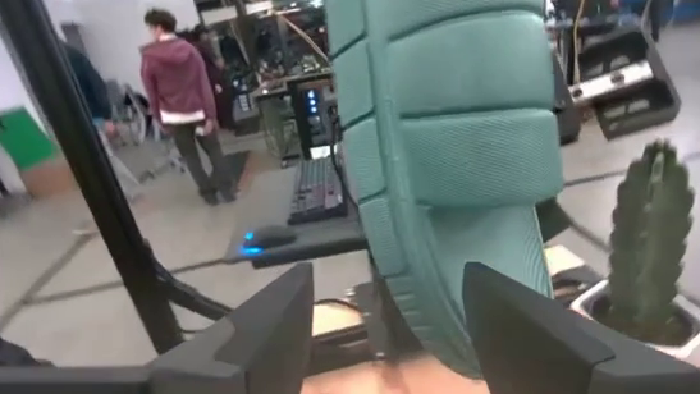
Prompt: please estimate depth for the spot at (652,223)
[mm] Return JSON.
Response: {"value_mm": 420}

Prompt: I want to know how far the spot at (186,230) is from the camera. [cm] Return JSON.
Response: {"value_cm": 330}

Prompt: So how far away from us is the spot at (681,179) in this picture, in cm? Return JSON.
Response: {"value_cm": 40}

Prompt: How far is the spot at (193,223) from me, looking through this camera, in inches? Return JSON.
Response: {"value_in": 136}

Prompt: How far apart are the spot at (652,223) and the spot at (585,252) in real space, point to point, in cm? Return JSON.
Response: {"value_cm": 213}

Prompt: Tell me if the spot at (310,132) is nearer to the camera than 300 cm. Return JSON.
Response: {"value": false}

